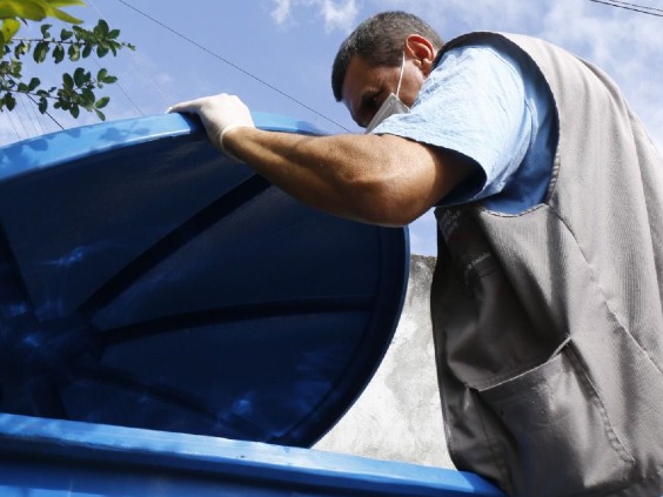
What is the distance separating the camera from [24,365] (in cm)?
220

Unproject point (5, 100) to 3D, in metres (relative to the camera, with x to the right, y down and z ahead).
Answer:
(-0.88, -0.40, 2.14)

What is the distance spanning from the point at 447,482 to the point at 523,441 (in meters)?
0.14

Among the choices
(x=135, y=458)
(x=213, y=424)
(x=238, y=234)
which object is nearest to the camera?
(x=135, y=458)

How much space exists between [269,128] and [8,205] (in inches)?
22.2

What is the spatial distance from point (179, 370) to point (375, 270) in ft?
2.23

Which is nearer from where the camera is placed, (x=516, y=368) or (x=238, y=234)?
(x=516, y=368)

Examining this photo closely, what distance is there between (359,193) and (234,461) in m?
0.46

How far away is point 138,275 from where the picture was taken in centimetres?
211

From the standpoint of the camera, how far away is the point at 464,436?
1.38 m

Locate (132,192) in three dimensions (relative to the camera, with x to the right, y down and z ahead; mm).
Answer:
(-456, -129, 1804)

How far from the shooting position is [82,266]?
1992mm

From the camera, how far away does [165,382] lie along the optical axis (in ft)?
7.90

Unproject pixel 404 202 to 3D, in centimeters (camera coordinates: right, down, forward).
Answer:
(12, -7, 125)

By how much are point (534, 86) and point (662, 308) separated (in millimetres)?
458

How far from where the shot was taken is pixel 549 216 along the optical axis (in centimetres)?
133

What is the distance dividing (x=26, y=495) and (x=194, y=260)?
1024 mm

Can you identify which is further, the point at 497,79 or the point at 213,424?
the point at 213,424

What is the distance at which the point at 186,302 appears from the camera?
7.39 ft

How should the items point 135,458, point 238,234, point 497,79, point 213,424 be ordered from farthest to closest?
1. point 213,424
2. point 238,234
3. point 497,79
4. point 135,458

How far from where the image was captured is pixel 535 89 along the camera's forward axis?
144cm

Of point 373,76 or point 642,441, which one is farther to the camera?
point 373,76

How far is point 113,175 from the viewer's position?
1.71 metres
